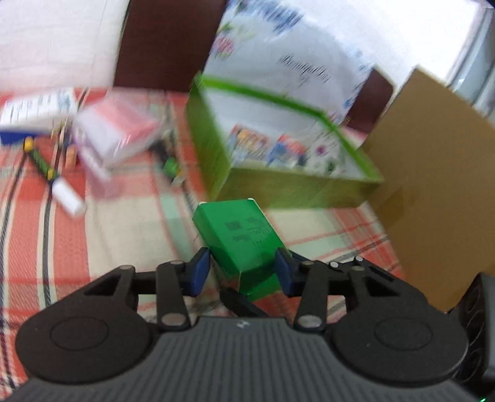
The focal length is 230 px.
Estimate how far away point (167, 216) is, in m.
0.207
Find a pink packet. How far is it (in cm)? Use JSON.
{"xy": [121, 133], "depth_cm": 21.2}
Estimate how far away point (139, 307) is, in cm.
14.3
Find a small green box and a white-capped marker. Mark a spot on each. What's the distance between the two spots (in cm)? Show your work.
Small green box: at (244, 235), depth ≈ 14.9 cm
White-capped marker: at (66, 195), depth ≈ 16.0 cm
Offset across the image ≈ 15.8 cm
Depth offset = 16.0 - 14.9 = 1.1 cm
Total distance = √(offset across the image² + depth offset²) = √(15.8² + 1.1²) = 15.8 cm
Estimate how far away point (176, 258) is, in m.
0.182
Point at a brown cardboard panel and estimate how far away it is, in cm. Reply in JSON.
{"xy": [433, 173], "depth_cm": 26.3}
